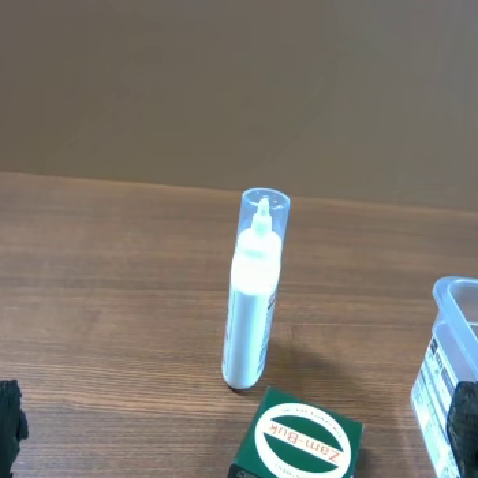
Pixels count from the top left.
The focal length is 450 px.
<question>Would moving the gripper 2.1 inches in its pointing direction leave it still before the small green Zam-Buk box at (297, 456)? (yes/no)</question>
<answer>Yes.</answer>
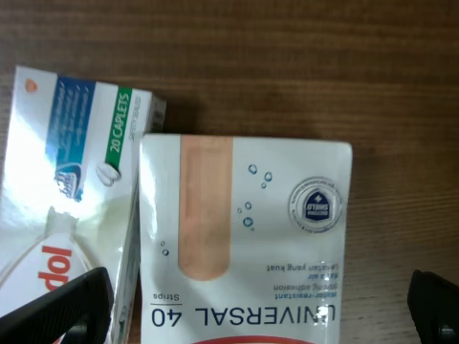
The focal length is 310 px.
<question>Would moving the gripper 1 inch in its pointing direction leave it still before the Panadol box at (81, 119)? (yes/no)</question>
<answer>Yes.</answer>
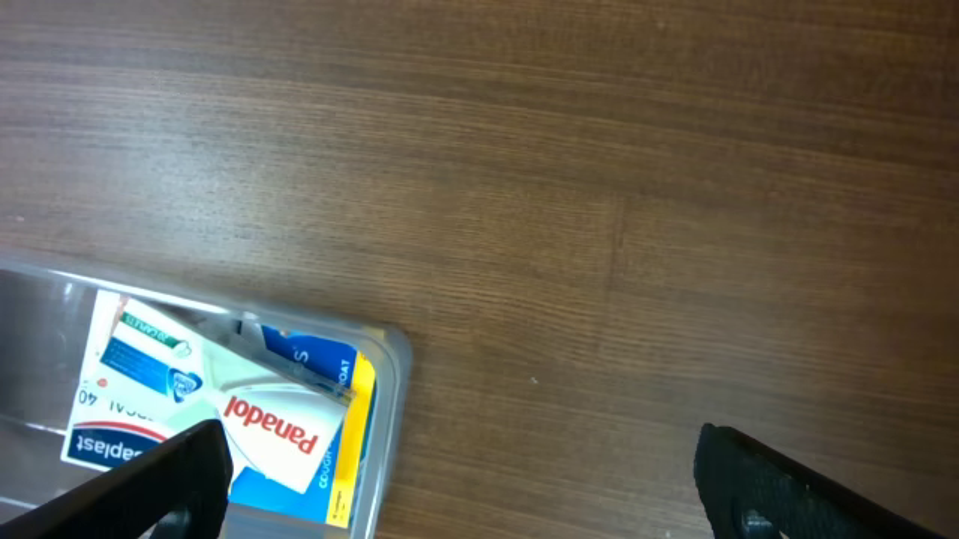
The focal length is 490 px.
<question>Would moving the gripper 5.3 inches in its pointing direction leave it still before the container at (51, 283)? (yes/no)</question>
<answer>Yes.</answer>
